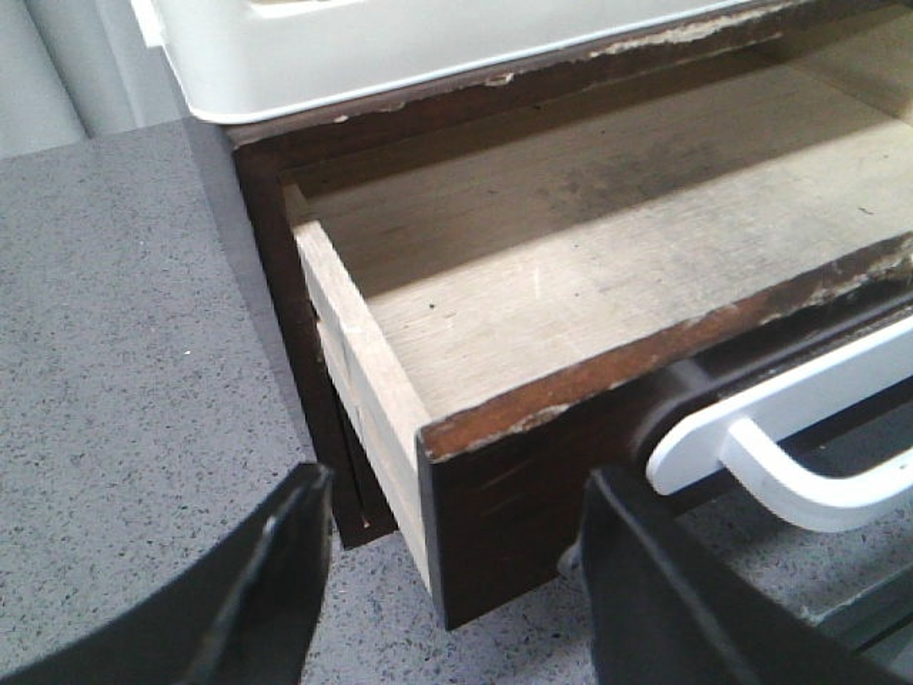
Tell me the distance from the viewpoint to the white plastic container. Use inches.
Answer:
Roughly 7.4 inches
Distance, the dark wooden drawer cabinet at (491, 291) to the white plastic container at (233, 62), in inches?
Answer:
Roughly 5.3 inches
